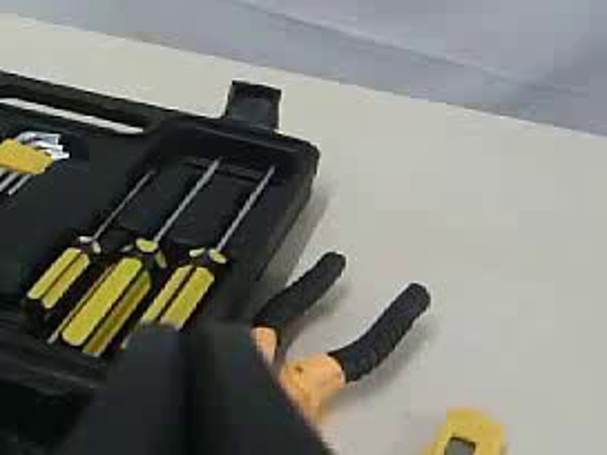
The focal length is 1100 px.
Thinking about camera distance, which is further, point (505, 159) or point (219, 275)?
point (505, 159)

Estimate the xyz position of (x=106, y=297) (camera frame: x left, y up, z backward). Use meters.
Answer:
(0.080, -0.029, -0.443)

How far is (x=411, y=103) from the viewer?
27.41 inches

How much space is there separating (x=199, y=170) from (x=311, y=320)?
4.42 inches

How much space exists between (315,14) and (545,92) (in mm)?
242

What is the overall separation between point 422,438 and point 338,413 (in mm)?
32

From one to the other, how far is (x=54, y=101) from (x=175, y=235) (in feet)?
0.481

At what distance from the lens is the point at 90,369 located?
0.397 metres

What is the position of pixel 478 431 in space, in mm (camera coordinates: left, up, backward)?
(-64, -75, -430)

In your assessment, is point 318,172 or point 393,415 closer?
point 393,415

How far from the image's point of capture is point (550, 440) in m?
0.442

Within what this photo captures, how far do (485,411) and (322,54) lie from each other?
0.760 m

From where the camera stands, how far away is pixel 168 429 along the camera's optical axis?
0.093m

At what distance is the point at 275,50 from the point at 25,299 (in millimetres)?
767

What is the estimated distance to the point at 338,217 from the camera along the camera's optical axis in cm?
56.4

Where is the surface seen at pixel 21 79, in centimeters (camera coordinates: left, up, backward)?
(15.9, 8.3, -60.4)

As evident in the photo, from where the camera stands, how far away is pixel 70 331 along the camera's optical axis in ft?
1.389

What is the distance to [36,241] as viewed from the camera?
0.470 m

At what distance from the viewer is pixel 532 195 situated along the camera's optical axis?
2.006 feet

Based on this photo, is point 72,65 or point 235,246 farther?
point 72,65

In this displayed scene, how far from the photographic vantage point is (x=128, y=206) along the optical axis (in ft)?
1.673
